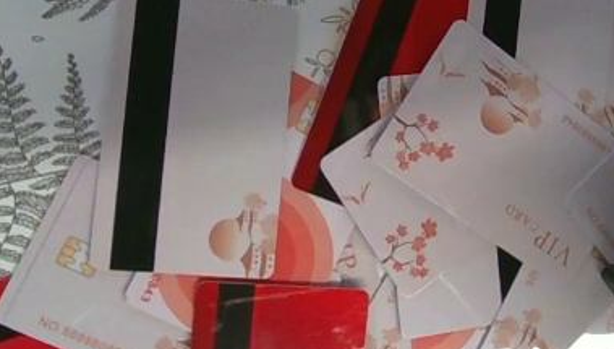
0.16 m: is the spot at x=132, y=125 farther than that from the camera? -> Yes.
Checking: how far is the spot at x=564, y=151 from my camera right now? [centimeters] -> Approximately 23.4 cm.
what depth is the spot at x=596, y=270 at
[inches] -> Approximately 9.4 in.
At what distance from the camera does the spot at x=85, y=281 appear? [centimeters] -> Approximately 21.5 cm.
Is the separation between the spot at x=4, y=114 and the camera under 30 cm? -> Yes.
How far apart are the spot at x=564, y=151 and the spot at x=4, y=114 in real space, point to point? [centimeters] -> Approximately 17.8 cm.
